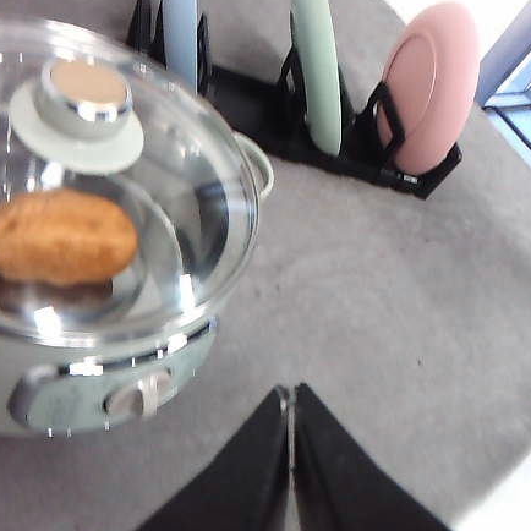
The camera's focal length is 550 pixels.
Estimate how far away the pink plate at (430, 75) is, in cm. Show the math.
Real size ~ 18.6 cm
Edges: (430, 6), (430, 168)
Apparent size = 168 - 6 = 162 px
Depth = focal length * real size / apparent size = 550 * 18.6 / 162 = 63.1 cm
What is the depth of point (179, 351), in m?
0.316
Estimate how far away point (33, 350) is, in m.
0.267
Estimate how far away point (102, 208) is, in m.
0.372
